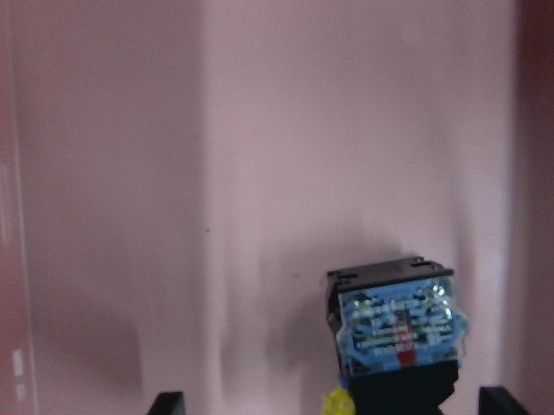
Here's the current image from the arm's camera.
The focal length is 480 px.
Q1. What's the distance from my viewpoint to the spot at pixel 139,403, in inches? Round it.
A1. About 6 inches.

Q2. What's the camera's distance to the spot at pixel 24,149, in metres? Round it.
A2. About 0.15 metres.

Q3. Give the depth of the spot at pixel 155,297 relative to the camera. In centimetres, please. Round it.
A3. About 15 centimetres.

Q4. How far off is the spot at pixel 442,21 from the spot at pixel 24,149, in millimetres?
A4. About 132 millimetres.

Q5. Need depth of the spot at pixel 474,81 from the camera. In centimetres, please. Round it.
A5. About 15 centimetres.

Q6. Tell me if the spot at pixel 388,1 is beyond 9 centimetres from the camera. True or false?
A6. True.

